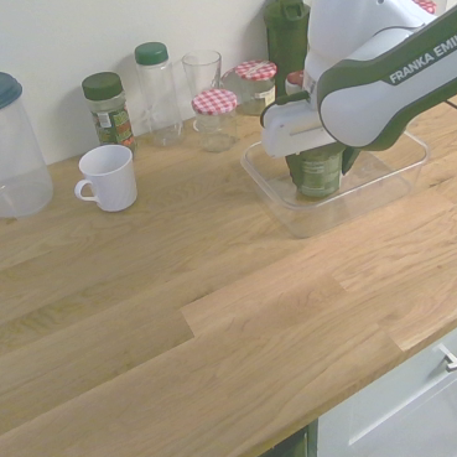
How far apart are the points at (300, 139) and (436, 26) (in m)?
0.303
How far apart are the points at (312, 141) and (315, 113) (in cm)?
5.4
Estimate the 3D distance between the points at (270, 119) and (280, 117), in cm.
1.5
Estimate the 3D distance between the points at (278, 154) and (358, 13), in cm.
22.9
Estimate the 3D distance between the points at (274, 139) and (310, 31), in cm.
15.1
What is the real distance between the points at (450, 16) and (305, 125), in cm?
29.7
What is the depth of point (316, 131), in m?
0.671
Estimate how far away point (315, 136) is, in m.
0.678
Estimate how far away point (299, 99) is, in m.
0.631
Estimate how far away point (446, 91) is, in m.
0.407
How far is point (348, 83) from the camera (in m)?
0.461
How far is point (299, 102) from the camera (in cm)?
63.4
